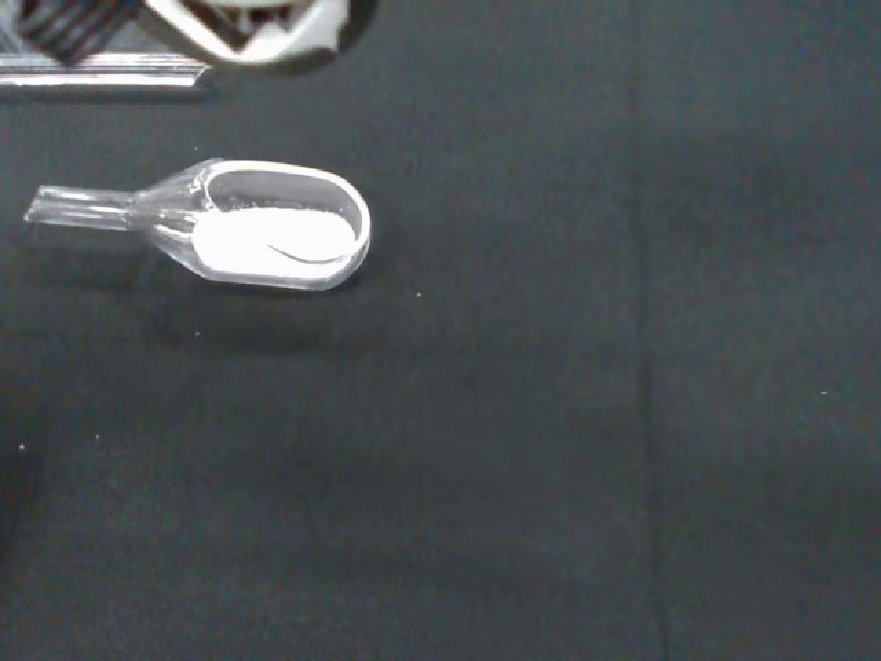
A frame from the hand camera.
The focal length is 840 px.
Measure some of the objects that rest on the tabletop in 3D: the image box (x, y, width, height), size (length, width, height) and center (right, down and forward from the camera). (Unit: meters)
- clear glass weighing funnel: [25, 160, 345, 131], [0.104, 0.030, 0.022], [-0.072, -0.032, 0.252] m

